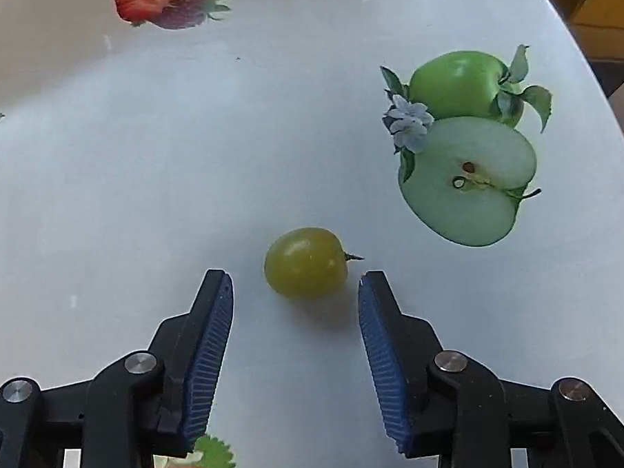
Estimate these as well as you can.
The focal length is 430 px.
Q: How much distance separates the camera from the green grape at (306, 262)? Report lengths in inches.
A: Roughly 5.4 inches.
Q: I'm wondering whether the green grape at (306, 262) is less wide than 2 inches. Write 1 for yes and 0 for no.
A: 1
